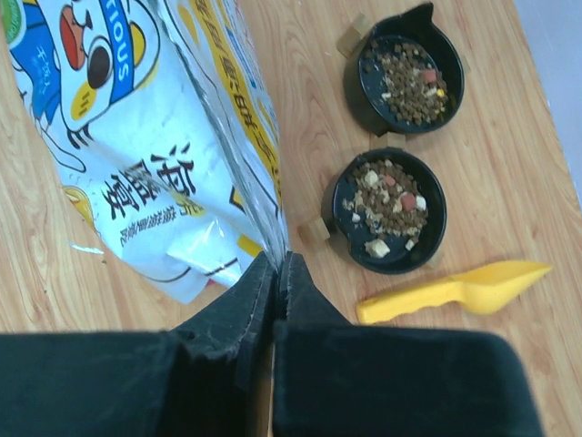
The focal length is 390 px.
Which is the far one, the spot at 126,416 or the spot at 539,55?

spot at 539,55

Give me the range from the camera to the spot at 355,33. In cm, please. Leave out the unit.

40.8

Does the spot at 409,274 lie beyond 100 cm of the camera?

No.

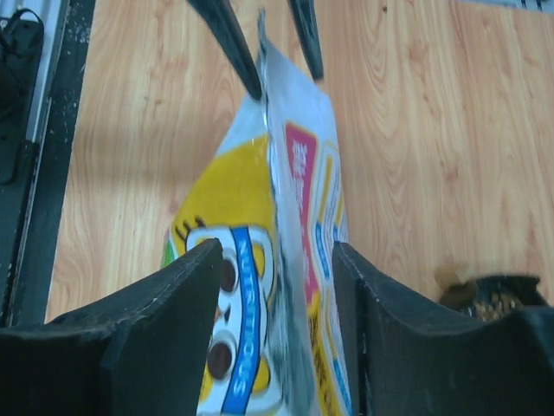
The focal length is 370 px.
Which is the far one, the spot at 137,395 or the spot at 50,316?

spot at 50,316

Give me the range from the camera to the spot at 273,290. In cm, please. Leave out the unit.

19.2

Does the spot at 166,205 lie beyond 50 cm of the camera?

No.

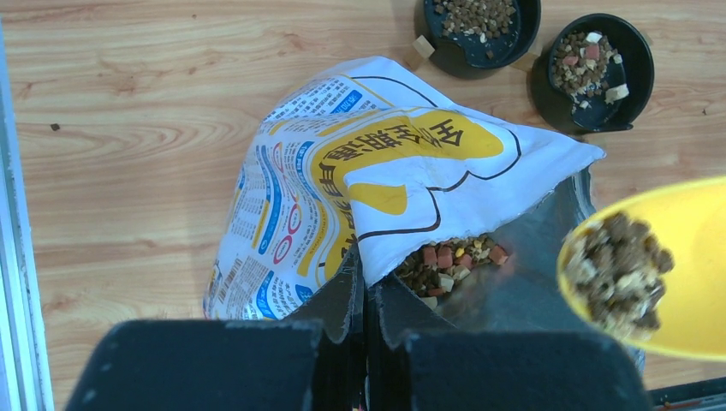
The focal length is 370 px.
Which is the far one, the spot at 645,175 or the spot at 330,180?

spot at 645,175

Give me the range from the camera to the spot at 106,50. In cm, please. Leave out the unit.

38.3

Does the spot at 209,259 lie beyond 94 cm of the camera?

No.

